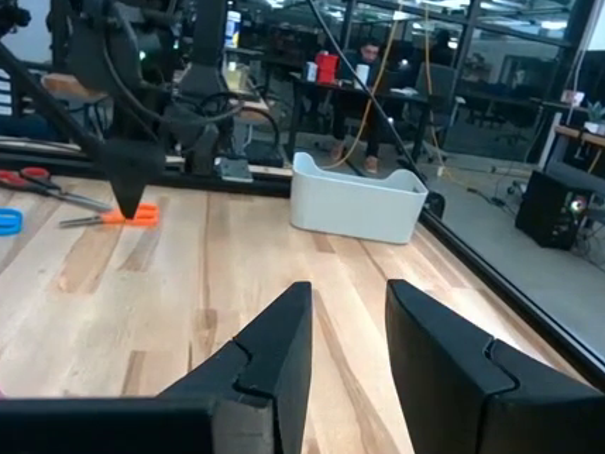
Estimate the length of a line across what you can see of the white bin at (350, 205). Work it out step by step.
Actual span ≈ 18.3 cm
Opposite edges: (291, 189), (421, 210)
Apparent span = √((421 - 291)² + (210 - 189)²) = 132 px
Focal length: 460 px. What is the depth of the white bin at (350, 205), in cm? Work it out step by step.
Depth = focal length × actual span / apparent span = 460 × 18.3 / 132 = 63.8 cm
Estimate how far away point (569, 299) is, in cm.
269.5
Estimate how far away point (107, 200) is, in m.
0.631
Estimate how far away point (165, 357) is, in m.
0.357
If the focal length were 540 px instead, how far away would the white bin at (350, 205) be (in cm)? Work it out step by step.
Depth = focal length × actual span / apparent span = 540 × 18.3 / 132 = 74.9 cm
